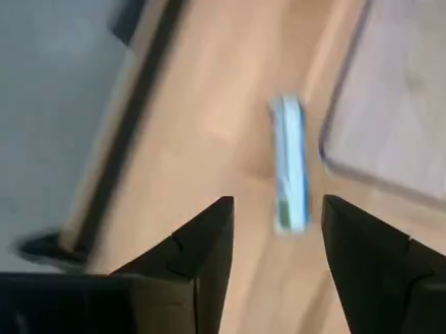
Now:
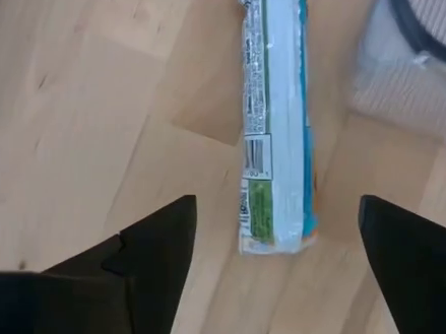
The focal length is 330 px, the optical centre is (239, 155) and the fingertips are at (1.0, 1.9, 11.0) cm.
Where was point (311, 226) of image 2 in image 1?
[308, 221]
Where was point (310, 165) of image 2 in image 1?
[307, 189]
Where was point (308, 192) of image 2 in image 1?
[305, 202]
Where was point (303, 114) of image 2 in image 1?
[302, 166]
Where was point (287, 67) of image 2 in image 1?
[294, 141]
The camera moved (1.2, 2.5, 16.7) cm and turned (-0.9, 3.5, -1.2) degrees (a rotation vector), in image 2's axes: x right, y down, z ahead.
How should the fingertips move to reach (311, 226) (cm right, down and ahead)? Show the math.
In image 1: (308, 221)
Lens distortion: small
Corrected for the turn = (308, 221) rotated by (0.9, -3.5, 1.2) degrees = (286, 216)
Shift in x = 286 − 311 = -25 px
Pixels from centre = 286 − 239 = 47 px
Depth = (focal length × move right − pixels from centre × move ahead) / shift = (330 × 1.2 − 47 × 16.7) / (-25) = (396 − 784.9) / (-25) = -388.9 / (-25) = 15.6 cm
Right of the camera = (x − centre x) × depth / focal length = (311 − 239) × 15.6 / 330 = 3.4 cm
Down from the camera = (y − centre y) × depth / focal length = (226 − 155) × 15.6 / 330 = 3.4 cm
From the fingertips = (right, down, depth) − fingertips = (3.4, 3.4, 15.6) − (1.0, 1.9, 11.0) = (2.4, 1.5, 4.6) cm
Between the fingers? no
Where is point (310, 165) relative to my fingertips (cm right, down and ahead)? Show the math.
In image 1: (307, 189)
Lens distortion: small
Corrected for the turn = (307, 189) rotated by (0.9, -3.5, 1.2) degrees = (285, 185)
Shift in x = 285 − 310 = -25 px
Pixels from centre = 285 − 239 = 46 px
Depth = (focal length × move right − pixels from centre × move ahead) / shift = (330 × 1.2 − 46 × 16.7) / (-25) = (396 − 768.2) / (-25) = -372.2 / (-25) = 14.9 cm
Right of the camera = (x − centre x) × depth / focal length = (310 − 239) × 14.9 / 330 = 3.2 cm
Down from the camera = (y − centre y) × depth / focal length = (165 − 155) × 14.9 / 330 = 0.5 cm
From the fingertips = (right, down, depth) − fingertips = (3.2, 0.5, 14.9) − (1.0, 1.9, 11.0) = (2.2, -1.4, 3.9) cm
Between the fingers? no
